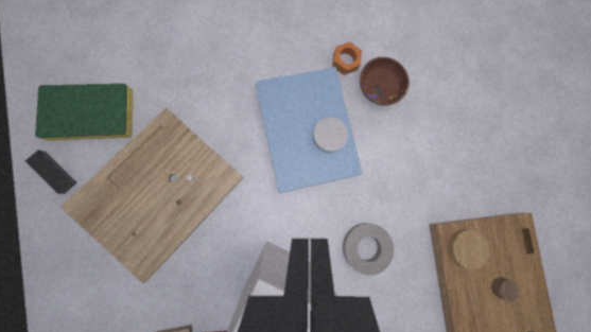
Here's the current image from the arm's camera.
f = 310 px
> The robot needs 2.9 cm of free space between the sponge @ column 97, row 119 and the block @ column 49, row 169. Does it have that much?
no
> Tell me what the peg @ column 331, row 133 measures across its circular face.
4.5 cm
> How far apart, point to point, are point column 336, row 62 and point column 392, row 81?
9.0 cm
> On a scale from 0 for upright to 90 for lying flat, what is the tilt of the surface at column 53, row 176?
90°
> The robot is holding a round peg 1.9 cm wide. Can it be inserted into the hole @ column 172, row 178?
no
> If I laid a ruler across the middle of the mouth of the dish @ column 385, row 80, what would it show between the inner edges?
6.6 cm
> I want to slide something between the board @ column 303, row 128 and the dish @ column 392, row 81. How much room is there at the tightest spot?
2.9 cm
